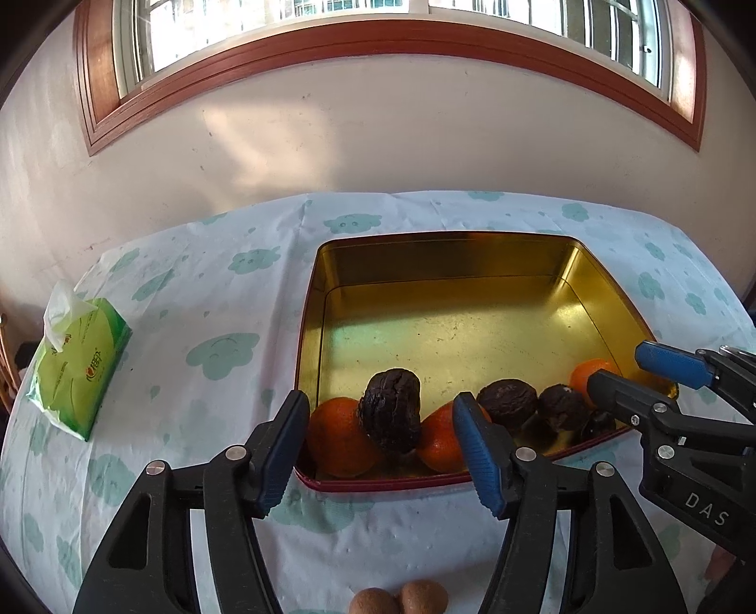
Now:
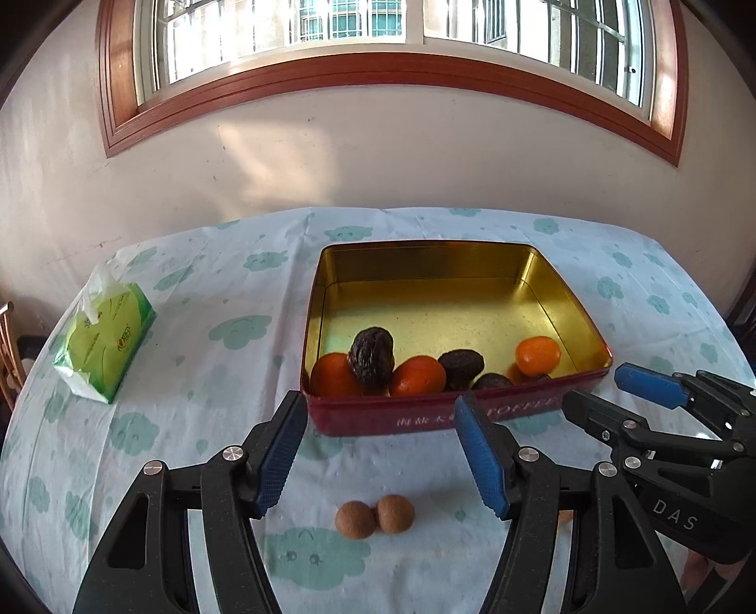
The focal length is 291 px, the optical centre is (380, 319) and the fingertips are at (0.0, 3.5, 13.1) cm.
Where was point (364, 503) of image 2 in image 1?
[385, 591]
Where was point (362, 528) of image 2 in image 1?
out of view
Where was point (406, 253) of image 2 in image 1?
[422, 248]
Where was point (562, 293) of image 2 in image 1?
[612, 295]
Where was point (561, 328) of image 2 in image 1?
[610, 339]
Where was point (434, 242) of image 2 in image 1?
[456, 233]
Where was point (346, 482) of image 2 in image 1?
[360, 560]
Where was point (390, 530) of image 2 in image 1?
out of view
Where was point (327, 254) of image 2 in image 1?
[325, 252]
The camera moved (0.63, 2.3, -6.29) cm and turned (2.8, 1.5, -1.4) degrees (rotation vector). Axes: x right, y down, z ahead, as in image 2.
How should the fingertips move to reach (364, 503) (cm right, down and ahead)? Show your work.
Same point in image 1: (385, 591)
Lens distortion: too large to triangulate
Depth ≈ 14.7 cm
Right of the camera ≈ -0.9 cm
Down from the camera ≈ 10.9 cm
Offset = (right, down, depth) − fingertips = (-0.9, 10.9, 14.7) − (0.0, 3.5, 13.1) = (-0.9, 7.4, 1.6) cm
Would closing now pinch that exact spot? no
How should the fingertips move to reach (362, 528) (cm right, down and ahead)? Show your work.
Same point in image 1: out of view, so can't triangulate
Depth ≈ 13.3 cm
Right of the camera ≈ -1.0 cm
Down from the camera ≈ 11.7 cm
Offset = (right, down, depth) − fingertips = (-1.0, 11.7, 13.3) − (0.0, 3.5, 13.1) = (-1.0, 8.2, 0.2) cm
Would closing now pinch that exact spot? no
